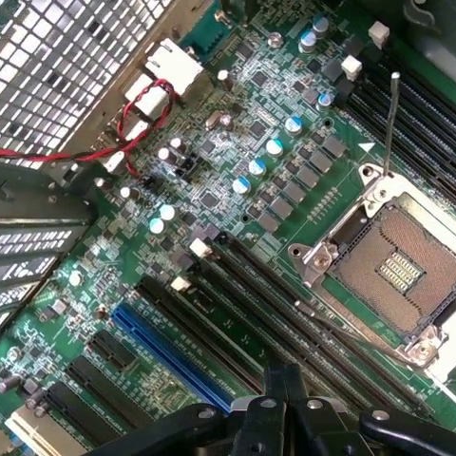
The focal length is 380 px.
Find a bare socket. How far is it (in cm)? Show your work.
Position in the image: (408, 270)
Endpoints: (374, 310), (453, 217)
Size in pixels = √((453 − 374)² + (310 − 217)²) = 122 px
Actual size ≈ 6.3 cm
Depth = focal length × actual size / size in pixels = 380 × 6.3 / 122 = 19.6 cm
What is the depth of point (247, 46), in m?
0.199
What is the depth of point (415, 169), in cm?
19.3
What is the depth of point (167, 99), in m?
0.181
